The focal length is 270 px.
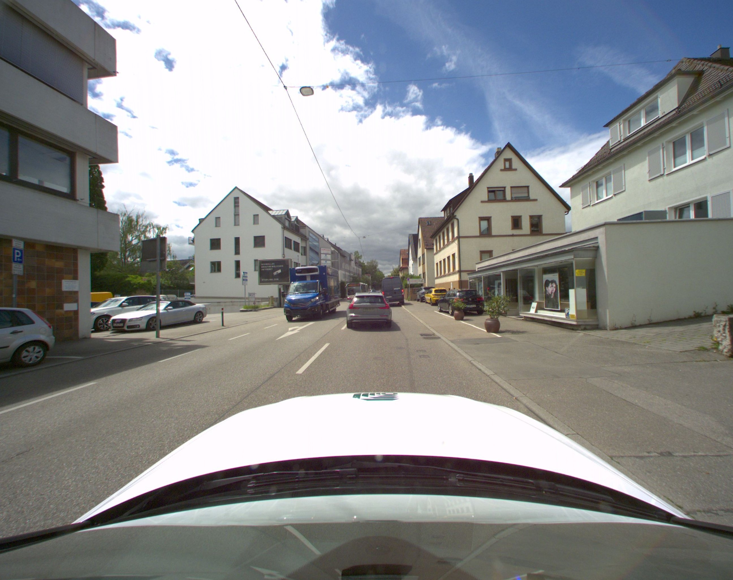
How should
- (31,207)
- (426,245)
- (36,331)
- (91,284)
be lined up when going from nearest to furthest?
(36,331)
(31,207)
(91,284)
(426,245)

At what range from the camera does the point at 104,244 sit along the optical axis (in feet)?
35.3

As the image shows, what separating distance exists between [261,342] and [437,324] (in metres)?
7.03

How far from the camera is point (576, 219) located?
17.3 m

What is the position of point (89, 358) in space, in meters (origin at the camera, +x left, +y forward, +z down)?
(7.50, 7.29, 1.85)

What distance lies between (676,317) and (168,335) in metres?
17.1

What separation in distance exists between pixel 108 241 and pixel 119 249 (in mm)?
486

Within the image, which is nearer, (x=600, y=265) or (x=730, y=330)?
(x=730, y=330)

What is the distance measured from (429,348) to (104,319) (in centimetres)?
1568

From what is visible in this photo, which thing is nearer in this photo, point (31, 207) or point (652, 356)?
point (652, 356)

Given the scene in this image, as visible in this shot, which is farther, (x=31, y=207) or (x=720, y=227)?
(x=31, y=207)

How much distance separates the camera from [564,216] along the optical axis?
75.5 ft

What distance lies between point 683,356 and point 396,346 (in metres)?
5.72

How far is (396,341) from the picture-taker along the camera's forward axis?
8.23 meters

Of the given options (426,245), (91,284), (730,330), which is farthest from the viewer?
(426,245)

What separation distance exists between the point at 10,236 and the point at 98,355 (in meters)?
4.74

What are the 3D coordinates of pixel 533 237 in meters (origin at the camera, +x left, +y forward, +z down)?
(-13.62, 23.12, -4.21)

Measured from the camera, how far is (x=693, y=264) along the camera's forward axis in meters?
7.90

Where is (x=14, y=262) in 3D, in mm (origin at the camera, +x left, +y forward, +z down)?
(11318, 8686, -810)

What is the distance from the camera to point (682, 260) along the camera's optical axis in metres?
7.91

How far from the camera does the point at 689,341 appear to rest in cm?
591

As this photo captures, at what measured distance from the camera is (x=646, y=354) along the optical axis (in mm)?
5509

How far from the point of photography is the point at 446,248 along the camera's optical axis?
27.6 m
